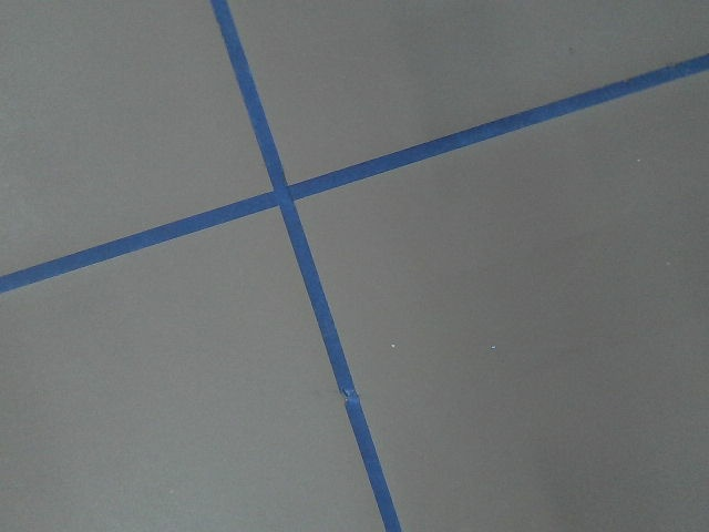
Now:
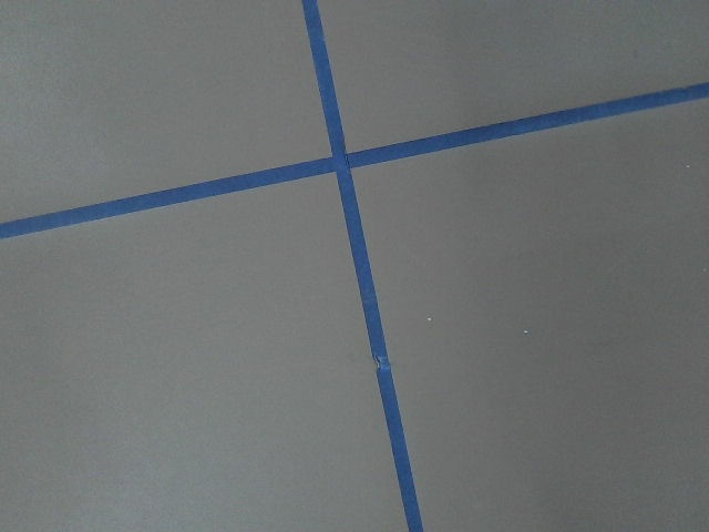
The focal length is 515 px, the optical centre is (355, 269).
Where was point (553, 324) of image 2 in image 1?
[519, 336]
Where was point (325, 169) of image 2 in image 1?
[267, 204]
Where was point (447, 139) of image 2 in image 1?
[389, 159]
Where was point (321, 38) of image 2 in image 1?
[248, 69]
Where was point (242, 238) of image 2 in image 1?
[189, 285]
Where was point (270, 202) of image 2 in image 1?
[215, 244]
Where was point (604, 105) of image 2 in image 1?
[546, 107]
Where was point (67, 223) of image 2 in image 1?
[5, 290]
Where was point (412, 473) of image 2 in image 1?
[393, 505]
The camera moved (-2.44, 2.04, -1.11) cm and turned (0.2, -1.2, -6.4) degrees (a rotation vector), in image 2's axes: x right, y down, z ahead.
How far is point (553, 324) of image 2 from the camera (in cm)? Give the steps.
Match in image 1: (519, 336)
Lens distortion: small
With the camera's turn undone = (519, 336) rotated by (-0.2, 1.2, 6.4) degrees = (522, 357)
Parallax in y = 357 - 324 = 33 px
Pixels from centre = 357 - 269 = 88 px
Depth = (focal length * move down - pixels from centre * move ahead) / parallax = (515 * 2.04 - 88 * (-1.11)) / 33 = (1050.6 - (-97.68)) / 33 = 1148.28 / 33 = 34.8 cm
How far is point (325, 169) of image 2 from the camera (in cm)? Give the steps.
Match in image 1: (267, 204)
Lens distortion: small
With the camera's turn undone = (267, 204) rotated by (-0.2, 1.2, 6.4) degrees = (286, 197)
Parallax in x = 286 - 325 = -39 px
Pixels from centre = 286 - 355 = -69 px
Depth = (focal length * move right - pixels from centre * move ahead) / parallax = (515 * (-2.44) - (-69) * (-1.11)) / (-39) = (-1256.6 - 76.59) / (-39) = -1333.19 / (-39) = 34.2 cm
